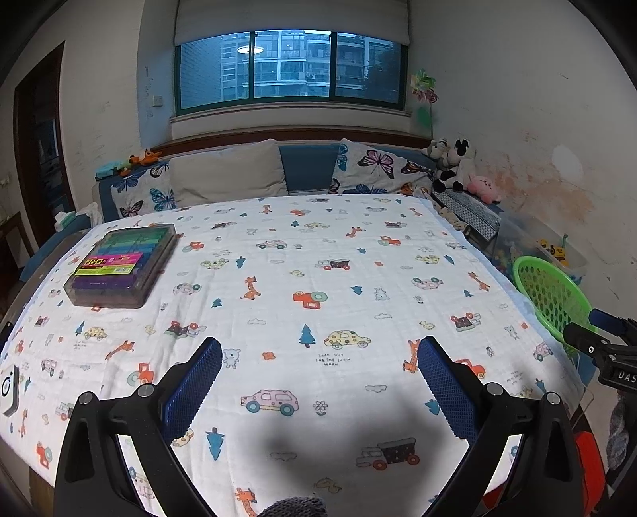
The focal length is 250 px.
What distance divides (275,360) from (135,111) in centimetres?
167.1

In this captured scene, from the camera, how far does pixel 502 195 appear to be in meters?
1.032

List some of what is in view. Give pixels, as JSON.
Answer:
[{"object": "window", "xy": [293, 66]}]

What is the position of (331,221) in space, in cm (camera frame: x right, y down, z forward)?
(2.8, -10.6, 51.6)

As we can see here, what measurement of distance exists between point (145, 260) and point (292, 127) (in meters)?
1.580

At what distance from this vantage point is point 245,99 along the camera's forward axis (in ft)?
5.325

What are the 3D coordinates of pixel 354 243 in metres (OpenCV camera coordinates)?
(0.067, -0.050, 0.442)

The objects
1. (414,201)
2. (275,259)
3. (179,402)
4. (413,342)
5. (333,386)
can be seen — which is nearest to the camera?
(179,402)

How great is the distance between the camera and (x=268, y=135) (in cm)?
138.1

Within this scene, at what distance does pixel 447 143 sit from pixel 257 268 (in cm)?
156.2

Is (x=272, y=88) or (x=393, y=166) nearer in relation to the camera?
(x=393, y=166)

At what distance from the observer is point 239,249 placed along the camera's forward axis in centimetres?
42.0

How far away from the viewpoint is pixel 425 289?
1.120 feet

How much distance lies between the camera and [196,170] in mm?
1030

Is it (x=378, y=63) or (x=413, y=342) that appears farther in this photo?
(x=378, y=63)

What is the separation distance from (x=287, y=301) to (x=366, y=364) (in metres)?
0.132

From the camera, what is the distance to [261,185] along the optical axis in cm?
113.8

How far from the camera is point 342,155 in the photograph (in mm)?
1216
